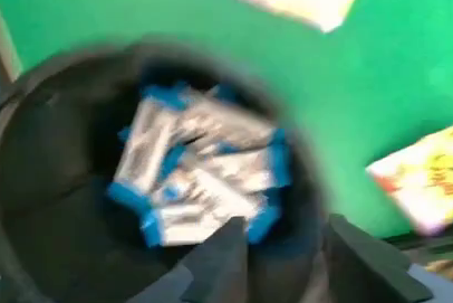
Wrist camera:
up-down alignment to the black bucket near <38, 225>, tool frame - 2.1 inches down
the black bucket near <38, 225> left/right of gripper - left
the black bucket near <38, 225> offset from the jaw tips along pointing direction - 3.8 inches
